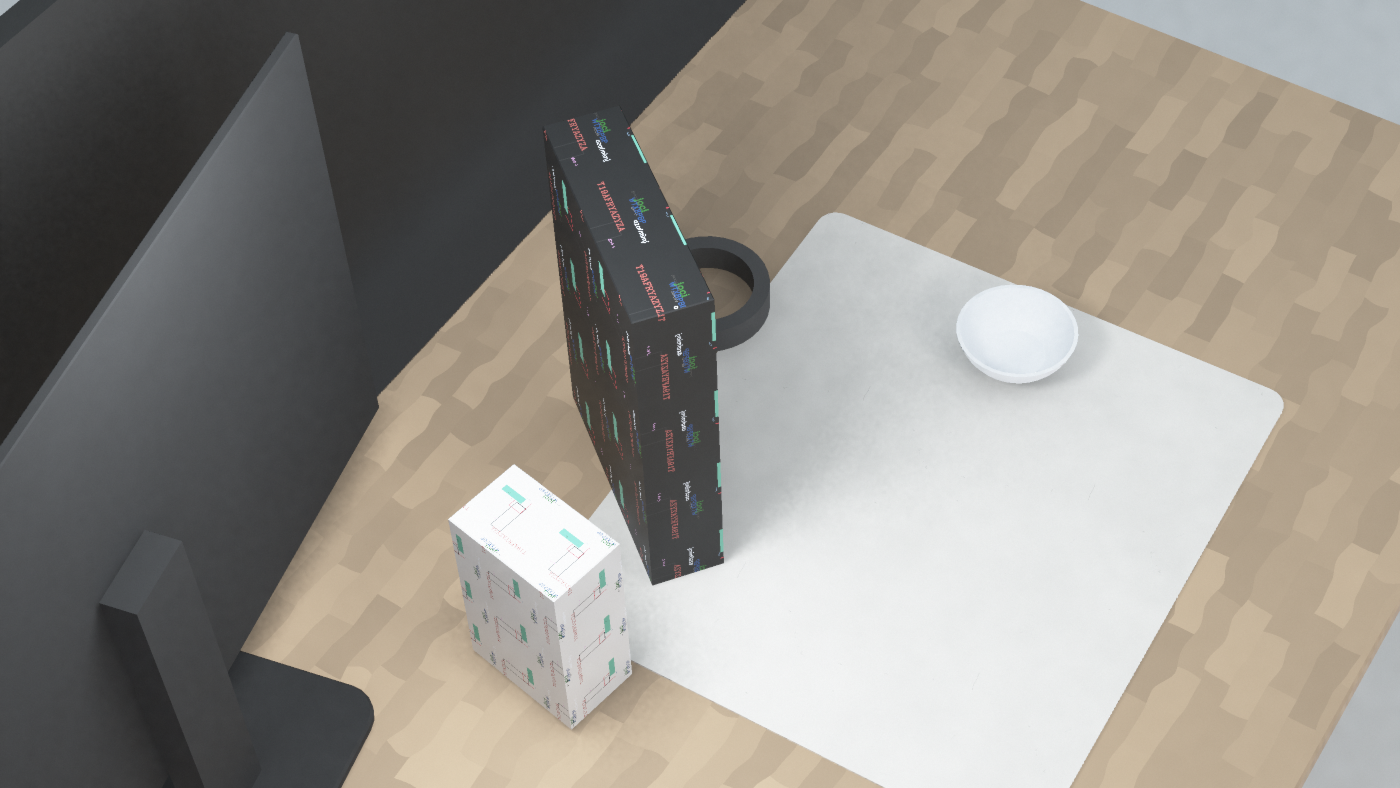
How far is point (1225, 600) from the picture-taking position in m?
1.667

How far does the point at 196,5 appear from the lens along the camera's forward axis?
1.539 metres

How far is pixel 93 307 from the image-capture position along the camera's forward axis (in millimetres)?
1581

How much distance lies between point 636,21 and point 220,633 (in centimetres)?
78.5

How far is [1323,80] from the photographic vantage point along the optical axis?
290.9cm

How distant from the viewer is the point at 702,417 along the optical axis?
155.7 centimetres

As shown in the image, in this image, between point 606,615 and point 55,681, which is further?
point 606,615

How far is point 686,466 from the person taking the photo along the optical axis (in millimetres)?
1592

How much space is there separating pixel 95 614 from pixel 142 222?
0.337m

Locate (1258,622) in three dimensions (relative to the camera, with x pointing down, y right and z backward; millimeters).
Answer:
(162, 396, -1654)

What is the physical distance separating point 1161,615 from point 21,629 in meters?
0.797

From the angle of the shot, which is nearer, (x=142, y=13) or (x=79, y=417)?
(x=79, y=417)

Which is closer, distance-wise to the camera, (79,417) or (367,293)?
(79,417)

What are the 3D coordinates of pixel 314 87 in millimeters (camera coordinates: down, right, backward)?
(-223, -280, -1697)

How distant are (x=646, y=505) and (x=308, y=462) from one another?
234 mm

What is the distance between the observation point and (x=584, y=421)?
1776mm

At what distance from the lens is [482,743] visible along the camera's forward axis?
161.1 centimetres
